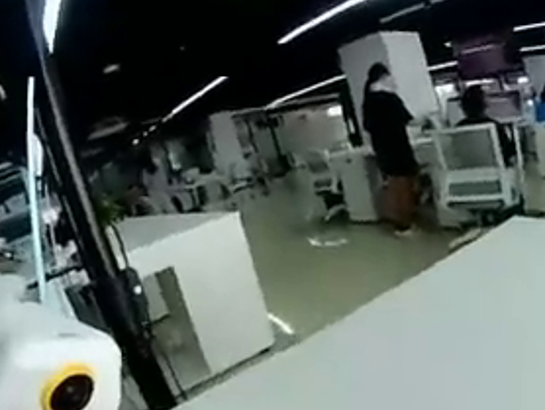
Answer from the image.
In camera coordinates, the surface at <283, 283> has a depth of three hundred three centimetres.
The distance between the lens and the surface at <414, 246> is three hundred eleven centimetres.
Measured from the camera, the surface at <481, 205> sits behind the surface at <442, 312> by two hundred centimetres.
